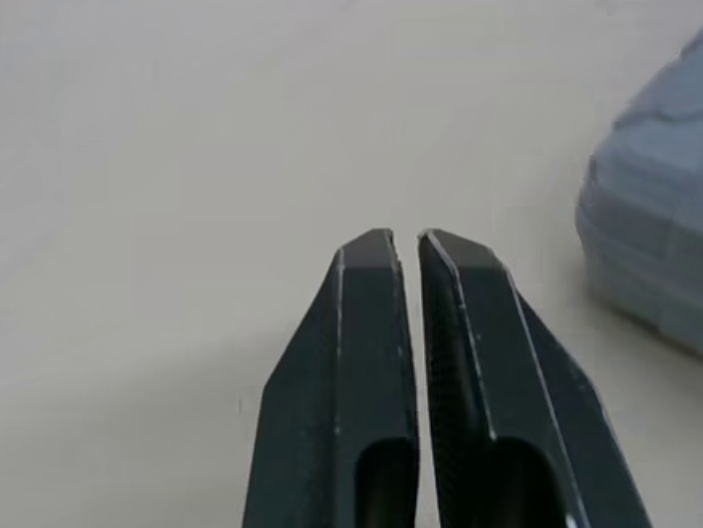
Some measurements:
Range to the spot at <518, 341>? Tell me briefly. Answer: About 2.6 inches.
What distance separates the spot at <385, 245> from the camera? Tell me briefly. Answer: Somewhere near 3.3 inches.
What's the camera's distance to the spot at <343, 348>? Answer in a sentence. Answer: It's about 2.6 inches away.
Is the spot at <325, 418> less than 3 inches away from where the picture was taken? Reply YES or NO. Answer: YES.
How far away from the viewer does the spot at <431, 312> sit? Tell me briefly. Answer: Maybe 3.2 inches.
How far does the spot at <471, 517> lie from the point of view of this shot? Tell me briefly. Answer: About 2.5 inches.
